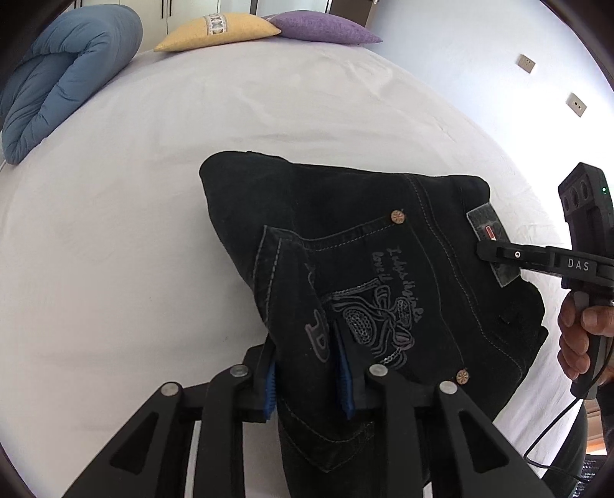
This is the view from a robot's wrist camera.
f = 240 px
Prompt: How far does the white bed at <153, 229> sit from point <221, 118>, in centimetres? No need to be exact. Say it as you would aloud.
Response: Seventeen centimetres.

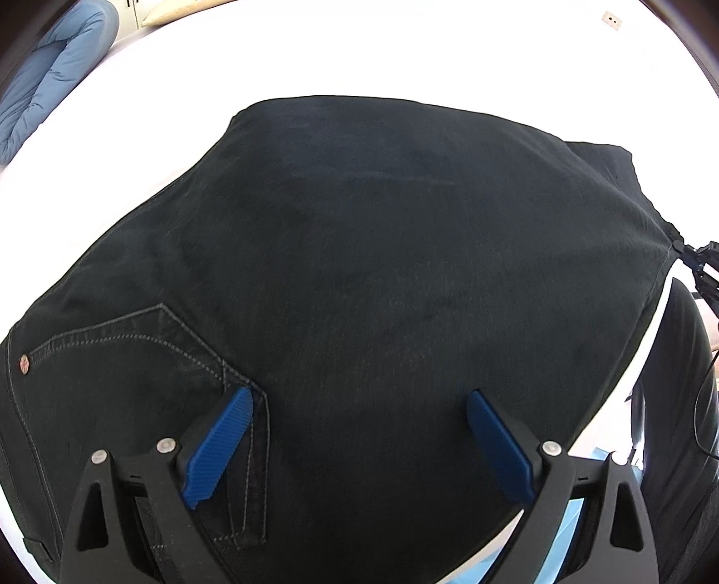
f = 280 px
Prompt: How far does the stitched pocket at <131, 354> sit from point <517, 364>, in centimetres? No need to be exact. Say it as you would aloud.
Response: Twenty centimetres.

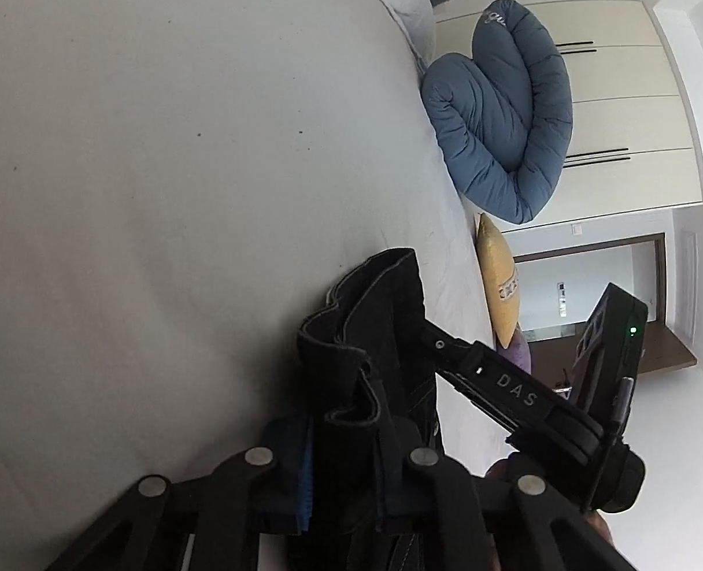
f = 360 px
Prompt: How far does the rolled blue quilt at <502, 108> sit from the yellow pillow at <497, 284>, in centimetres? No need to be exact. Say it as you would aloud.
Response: Fifty-seven centimetres.

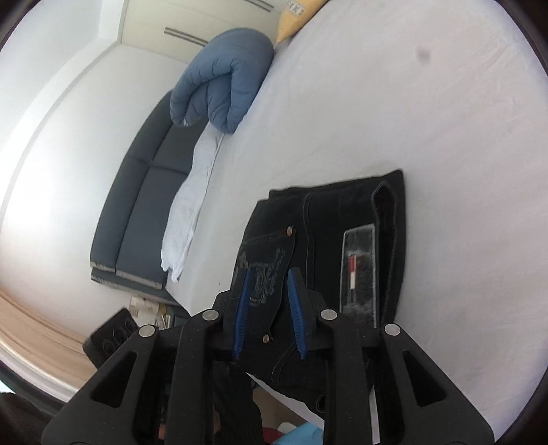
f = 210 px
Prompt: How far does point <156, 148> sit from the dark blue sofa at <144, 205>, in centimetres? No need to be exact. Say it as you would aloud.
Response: Fifty-four centimetres.

